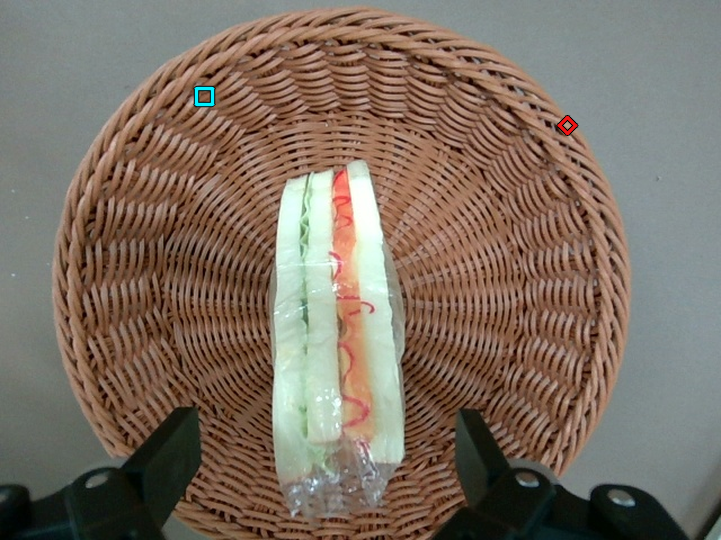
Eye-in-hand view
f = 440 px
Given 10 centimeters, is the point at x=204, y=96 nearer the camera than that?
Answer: no
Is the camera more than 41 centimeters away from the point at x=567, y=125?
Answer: no
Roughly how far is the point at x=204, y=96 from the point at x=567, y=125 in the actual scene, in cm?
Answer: 17.5 centimeters
